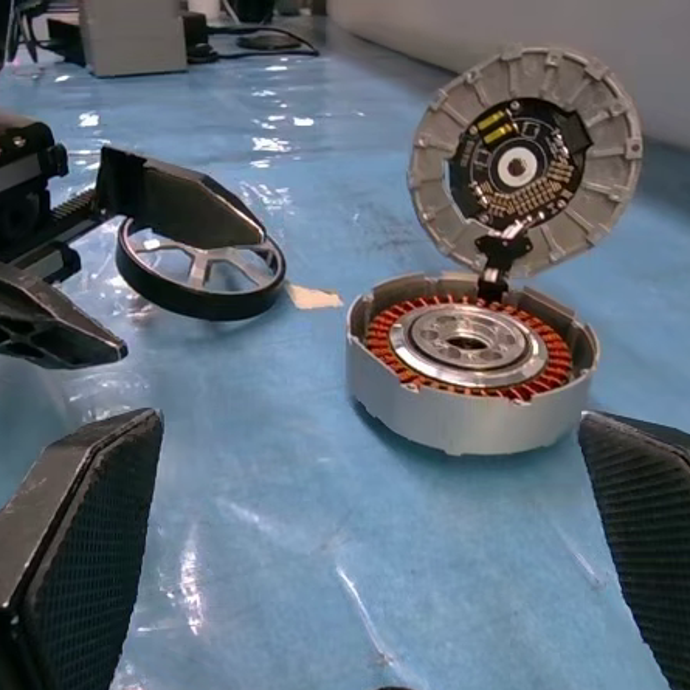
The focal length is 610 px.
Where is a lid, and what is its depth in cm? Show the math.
Pixel: (527, 146)
Endpoints: (476, 68), (576, 255)
Apparent size = sqrt((576 - 476)^2 + (255 - 68)^2) = 212 px
Physical size: about 8.2 cm
Depth = focal length * physical size / apparent size = 610 * 8.2 / 212 = 23.6 cm
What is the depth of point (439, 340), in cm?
23.3
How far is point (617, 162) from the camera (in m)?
0.23
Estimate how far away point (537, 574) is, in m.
0.18
